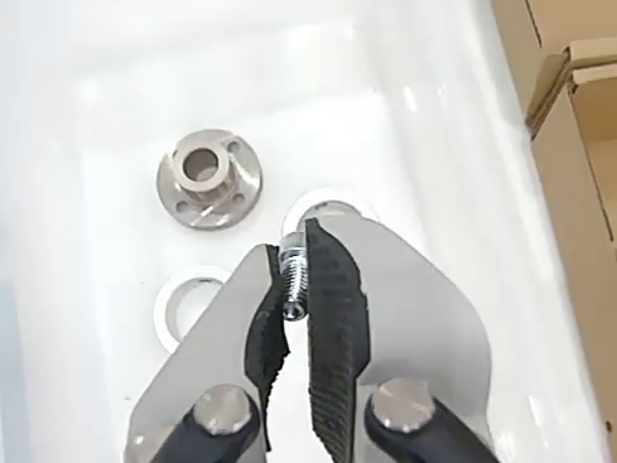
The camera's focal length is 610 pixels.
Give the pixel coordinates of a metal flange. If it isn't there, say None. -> column 210, row 181
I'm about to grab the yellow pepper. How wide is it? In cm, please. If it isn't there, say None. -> None
